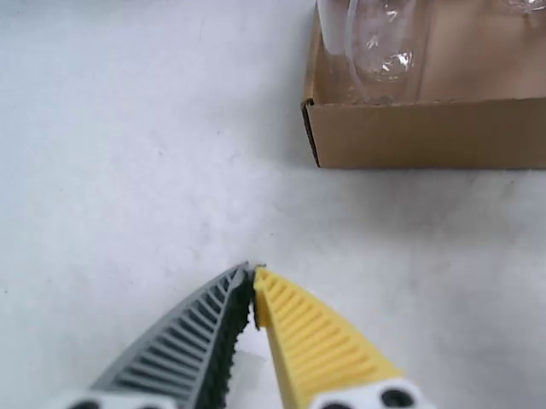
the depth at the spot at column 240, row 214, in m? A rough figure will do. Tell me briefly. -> The spot at column 240, row 214 sits 0.20 m from the camera.
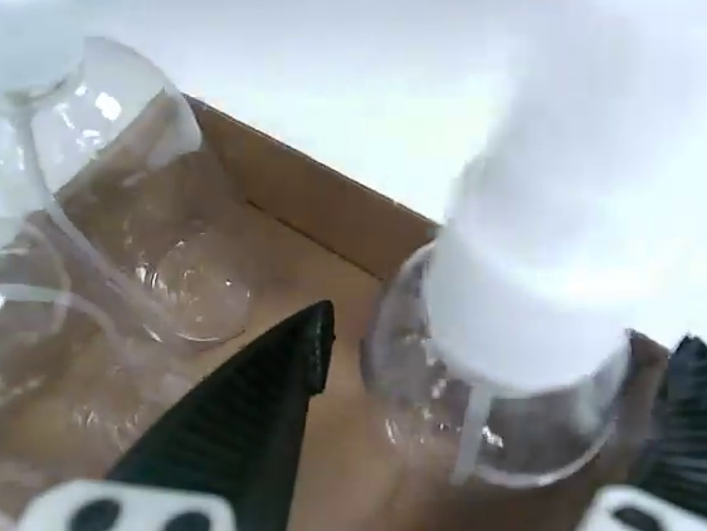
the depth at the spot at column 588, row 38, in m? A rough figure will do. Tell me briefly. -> The spot at column 588, row 38 sits 0.25 m from the camera.
